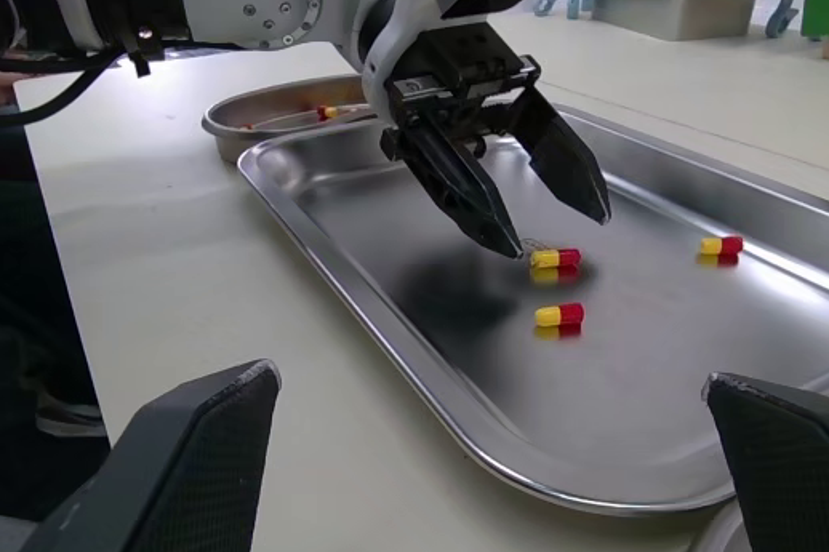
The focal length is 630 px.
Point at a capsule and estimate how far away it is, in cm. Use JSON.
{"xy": [560, 316], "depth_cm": 24.3}
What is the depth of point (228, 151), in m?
0.40
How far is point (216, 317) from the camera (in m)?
0.26
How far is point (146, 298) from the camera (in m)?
0.27
